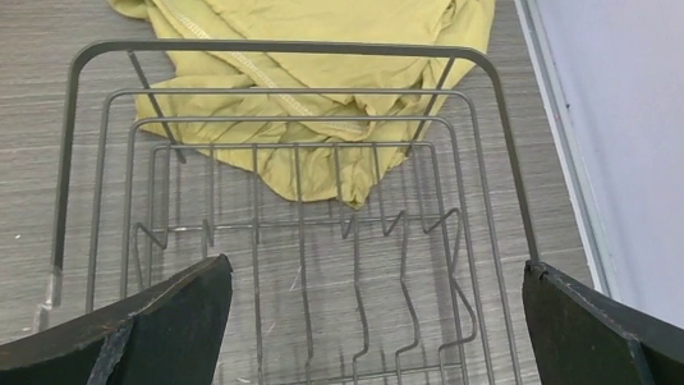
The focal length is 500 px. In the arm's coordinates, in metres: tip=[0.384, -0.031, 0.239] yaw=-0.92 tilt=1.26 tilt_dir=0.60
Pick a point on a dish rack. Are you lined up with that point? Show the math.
Dish rack: at (281, 46)
Where the gripper would land if lowered vertically: (327, 354)
Error right in the picture ≈ -0.043 m
Error up in the picture ≈ 0.163 m
Picture right, in the arm's axes = (cos(yaw), sin(yaw)) = (cos(-0.92), sin(-0.92)) = (0.606, -0.796)
Picture up, in the arm's axes = (-sin(yaw), cos(yaw)) = (0.796, 0.606)
Move = error right * picture right + error up * picture up = -0.043 * (0.606, -0.796) + 0.163 * (0.796, 0.606) = (0.104, 0.133) m
Goal = tip + move = (0.384, -0.031) + (0.104, 0.133) = (0.488, 0.102) m
Length of the move = sqrt(0.104^2 + 0.133^2) = 0.169 m
Lined up (within 0.02 m)? 0.169 >= 0.02, so no
